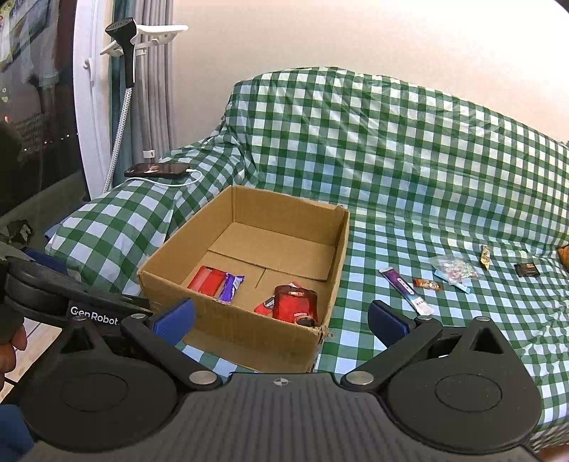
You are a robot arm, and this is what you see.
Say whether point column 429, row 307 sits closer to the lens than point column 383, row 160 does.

yes

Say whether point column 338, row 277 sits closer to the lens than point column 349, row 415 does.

no

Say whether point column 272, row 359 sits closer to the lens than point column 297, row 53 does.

yes

